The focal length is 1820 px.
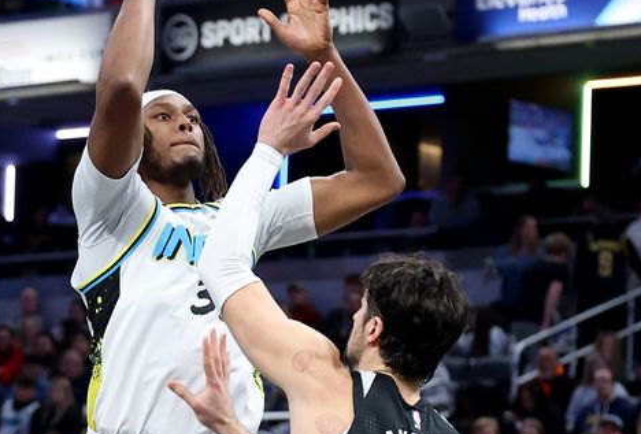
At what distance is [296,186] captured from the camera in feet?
18.4

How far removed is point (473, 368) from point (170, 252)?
981 cm

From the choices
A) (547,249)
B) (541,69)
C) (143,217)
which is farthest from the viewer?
(541,69)

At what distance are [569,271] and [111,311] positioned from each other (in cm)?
1145

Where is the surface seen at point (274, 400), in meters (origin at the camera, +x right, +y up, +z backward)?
(-0.38, -1.50, -14.97)

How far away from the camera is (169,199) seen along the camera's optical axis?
5.52 m

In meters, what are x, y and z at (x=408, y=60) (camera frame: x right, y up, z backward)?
(0.89, 1.57, -18.35)

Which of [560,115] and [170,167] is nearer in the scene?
[170,167]

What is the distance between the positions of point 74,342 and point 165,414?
11918 mm

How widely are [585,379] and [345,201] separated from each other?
8.89 meters

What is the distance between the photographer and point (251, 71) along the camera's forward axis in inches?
733

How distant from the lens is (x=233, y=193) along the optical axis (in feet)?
15.2

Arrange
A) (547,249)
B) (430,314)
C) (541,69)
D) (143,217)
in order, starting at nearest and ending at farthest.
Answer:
(430,314), (143,217), (547,249), (541,69)

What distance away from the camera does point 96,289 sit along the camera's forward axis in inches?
208

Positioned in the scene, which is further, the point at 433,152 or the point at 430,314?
the point at 433,152

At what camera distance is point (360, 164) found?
550 centimetres

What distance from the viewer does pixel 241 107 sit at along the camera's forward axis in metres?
23.5

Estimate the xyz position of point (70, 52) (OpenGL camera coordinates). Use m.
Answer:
(-2.68, 1.76, -19.44)

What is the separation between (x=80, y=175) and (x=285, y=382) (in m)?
1.15

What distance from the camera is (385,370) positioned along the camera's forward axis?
444 centimetres

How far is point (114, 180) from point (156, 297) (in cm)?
38

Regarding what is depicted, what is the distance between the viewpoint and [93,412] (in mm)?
5304

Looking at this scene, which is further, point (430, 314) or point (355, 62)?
point (355, 62)
